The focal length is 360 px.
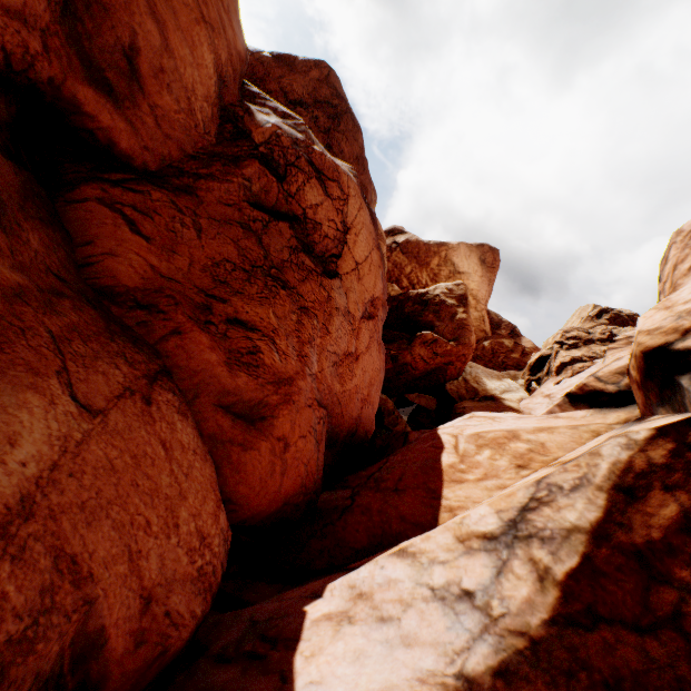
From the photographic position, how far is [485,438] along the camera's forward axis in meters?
11.4

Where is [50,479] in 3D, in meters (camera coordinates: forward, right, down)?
(4.23, -3.51, 1.59)

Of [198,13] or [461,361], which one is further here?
[461,361]

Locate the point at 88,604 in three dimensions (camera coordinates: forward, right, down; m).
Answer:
(4.02, -2.91, 2.94)

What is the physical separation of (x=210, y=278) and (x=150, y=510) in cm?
604

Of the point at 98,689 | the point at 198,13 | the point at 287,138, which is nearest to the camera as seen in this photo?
the point at 98,689

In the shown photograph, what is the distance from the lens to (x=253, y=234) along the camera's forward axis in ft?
39.8

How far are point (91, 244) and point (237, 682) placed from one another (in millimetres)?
8587

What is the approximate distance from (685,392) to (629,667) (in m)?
4.48

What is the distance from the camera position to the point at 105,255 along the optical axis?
25.4 ft

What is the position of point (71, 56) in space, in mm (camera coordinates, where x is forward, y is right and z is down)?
(8590, -6579, -6955)

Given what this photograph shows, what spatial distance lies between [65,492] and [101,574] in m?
1.09

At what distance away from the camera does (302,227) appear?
14.6 metres

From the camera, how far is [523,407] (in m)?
31.3

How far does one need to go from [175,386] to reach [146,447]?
63.9 inches

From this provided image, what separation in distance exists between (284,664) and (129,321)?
665 cm

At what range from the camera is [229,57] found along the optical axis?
563 inches

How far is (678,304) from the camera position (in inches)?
299

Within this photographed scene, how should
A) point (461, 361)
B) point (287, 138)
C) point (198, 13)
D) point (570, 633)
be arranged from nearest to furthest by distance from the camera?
point (570, 633)
point (198, 13)
point (287, 138)
point (461, 361)

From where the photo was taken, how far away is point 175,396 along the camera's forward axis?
701 cm

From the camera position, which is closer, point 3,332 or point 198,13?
point 3,332

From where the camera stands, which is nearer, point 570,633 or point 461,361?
point 570,633

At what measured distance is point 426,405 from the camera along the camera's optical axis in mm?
38291
